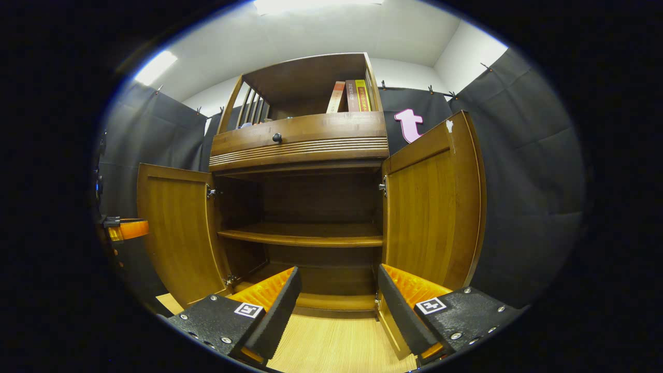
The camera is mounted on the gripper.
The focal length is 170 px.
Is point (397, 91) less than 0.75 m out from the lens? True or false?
false
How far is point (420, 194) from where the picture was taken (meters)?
around 0.227 m
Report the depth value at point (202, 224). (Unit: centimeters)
around 42.4 cm
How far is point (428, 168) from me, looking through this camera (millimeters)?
around 197 mm
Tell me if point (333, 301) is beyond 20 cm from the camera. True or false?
true
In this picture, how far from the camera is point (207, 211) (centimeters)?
around 43.7 cm
